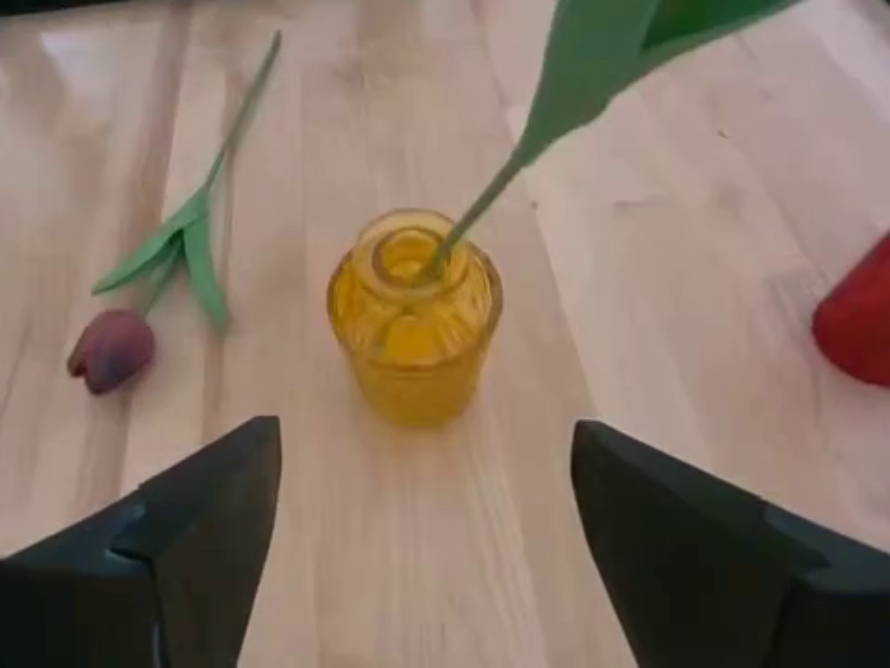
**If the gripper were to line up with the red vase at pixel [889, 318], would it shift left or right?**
right

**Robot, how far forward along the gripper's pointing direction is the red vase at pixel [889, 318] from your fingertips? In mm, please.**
about 154 millimetres

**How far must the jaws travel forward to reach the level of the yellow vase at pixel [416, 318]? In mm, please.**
about 117 millimetres

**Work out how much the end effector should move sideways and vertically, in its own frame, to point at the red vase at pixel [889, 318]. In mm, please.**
right: 216 millimetres, down: 29 millimetres

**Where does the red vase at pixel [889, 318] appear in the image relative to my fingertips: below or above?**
above

